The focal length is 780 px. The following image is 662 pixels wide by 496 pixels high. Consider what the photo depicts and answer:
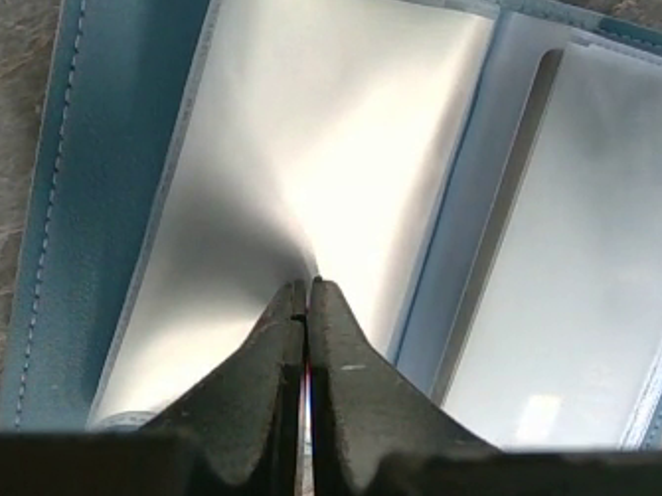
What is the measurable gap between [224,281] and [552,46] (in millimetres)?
77

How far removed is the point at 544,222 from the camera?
15.7cm

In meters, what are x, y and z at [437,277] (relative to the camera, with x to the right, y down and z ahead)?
(0.022, 0.006, 0.161)

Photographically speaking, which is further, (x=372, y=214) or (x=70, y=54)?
(x=372, y=214)

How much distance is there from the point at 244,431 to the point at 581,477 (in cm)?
5.1

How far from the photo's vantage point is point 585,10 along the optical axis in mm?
153

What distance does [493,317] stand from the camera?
0.162 meters

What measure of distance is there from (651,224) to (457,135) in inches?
2.00

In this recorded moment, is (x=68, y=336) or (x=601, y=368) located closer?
(x=68, y=336)

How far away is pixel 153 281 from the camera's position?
143 millimetres

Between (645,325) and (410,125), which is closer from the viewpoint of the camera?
(410,125)

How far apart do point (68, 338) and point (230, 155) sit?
0.047 metres

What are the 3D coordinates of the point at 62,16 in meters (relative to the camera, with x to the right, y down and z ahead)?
(-0.044, -0.038, 0.124)

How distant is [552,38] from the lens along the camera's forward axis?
0.487ft

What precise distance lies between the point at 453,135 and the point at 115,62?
0.063 m

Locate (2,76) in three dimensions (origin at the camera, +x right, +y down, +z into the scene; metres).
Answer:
(-0.054, -0.028, 0.125)

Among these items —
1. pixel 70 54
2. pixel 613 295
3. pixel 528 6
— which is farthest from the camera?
pixel 613 295

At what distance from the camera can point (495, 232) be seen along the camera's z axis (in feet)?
0.514

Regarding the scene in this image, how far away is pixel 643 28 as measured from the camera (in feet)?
0.519

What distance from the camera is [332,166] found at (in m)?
0.142

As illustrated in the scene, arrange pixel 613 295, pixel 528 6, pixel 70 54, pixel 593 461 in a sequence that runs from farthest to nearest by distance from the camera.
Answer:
pixel 613 295
pixel 528 6
pixel 70 54
pixel 593 461

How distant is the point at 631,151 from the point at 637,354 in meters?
0.051

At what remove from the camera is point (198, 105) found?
0.131m
